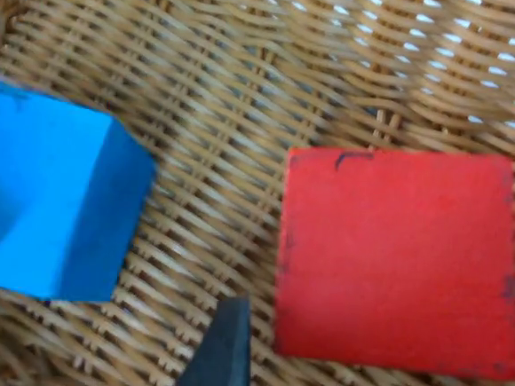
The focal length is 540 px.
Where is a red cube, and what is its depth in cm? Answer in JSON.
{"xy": [395, 257], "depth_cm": 11.8}
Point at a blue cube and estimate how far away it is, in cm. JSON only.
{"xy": [36, 200], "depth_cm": 13.6}
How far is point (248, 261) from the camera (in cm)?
17.4
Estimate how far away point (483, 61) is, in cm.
15.1
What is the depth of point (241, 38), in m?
0.194
